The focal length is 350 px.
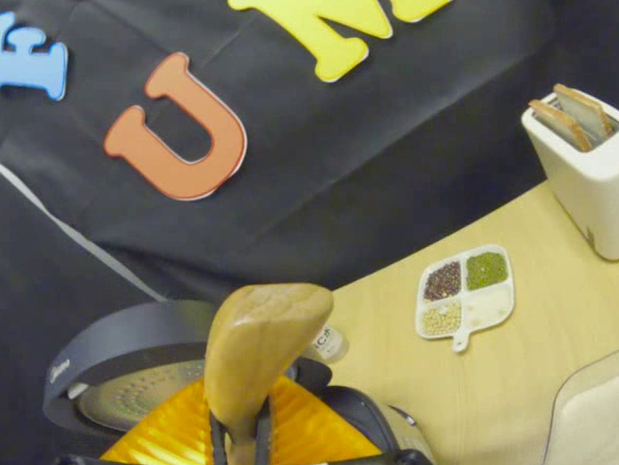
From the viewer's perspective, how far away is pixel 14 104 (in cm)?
52.8

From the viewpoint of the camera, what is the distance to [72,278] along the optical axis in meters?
0.68

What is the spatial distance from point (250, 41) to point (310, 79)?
0.14 m

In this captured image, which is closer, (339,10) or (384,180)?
(339,10)

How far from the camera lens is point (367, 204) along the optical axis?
690 millimetres

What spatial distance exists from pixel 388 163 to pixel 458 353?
15.96 inches

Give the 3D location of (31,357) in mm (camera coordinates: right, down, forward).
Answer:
(-779, 424, 667)

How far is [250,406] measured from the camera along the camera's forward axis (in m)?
0.10

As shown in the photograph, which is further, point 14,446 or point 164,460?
point 14,446

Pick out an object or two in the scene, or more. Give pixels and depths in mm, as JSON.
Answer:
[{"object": "wooden spoon", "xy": [254, 349], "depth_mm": 89}]

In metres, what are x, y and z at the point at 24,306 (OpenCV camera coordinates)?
(-0.750, 0.230, 0.651)

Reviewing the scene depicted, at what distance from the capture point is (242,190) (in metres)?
0.70

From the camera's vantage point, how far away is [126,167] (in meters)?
0.66

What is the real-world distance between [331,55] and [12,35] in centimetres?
79.9

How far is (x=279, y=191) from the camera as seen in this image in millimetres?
698

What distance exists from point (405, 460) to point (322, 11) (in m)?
0.68

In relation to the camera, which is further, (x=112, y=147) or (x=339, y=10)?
(x=112, y=147)

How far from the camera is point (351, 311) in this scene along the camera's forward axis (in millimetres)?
660
